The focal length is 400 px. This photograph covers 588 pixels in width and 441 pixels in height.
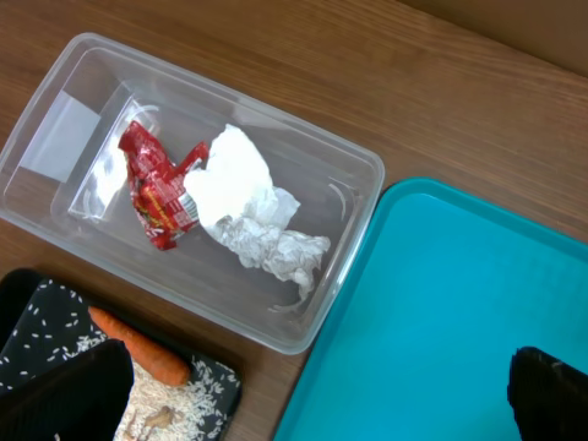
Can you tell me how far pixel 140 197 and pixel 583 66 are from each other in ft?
1.671

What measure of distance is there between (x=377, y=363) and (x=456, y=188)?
208mm

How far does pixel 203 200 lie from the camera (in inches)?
16.06

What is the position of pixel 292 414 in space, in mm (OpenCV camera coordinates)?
(-1, 199, 408)

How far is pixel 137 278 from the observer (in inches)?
16.12

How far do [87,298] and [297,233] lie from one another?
0.783ft

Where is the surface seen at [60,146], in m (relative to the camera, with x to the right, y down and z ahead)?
(-0.236, -0.075, 0.420)

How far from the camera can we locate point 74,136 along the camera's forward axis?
0.432 metres

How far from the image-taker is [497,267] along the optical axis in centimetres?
41.2

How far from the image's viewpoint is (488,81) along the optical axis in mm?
446

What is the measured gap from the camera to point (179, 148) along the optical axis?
18.12 inches

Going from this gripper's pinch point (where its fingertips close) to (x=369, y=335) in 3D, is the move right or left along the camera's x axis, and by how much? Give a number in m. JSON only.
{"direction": "right", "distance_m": 0.074}

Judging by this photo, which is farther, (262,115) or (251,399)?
(251,399)

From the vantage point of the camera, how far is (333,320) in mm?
418

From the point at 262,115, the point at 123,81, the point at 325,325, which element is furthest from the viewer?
the point at 123,81

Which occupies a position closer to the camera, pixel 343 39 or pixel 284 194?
pixel 284 194

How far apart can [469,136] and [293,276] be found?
0.830 ft

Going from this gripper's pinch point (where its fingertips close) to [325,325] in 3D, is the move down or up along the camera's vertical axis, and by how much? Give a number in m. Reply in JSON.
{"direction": "down", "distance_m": 0.076}

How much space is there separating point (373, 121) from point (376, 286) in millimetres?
186

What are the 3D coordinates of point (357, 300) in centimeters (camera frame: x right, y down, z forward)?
(6.8, 8.6, 42.1)

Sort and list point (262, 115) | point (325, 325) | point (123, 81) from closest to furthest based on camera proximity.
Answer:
point (262, 115) < point (325, 325) < point (123, 81)

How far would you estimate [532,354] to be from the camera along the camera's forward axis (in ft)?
0.274

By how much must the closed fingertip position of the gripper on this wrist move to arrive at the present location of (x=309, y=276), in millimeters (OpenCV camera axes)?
(11, 24, 319)

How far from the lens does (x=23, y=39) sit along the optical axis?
50.7 centimetres

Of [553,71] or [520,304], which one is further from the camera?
[553,71]

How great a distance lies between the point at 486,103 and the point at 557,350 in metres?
0.281

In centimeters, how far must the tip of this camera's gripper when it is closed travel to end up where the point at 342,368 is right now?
34.3
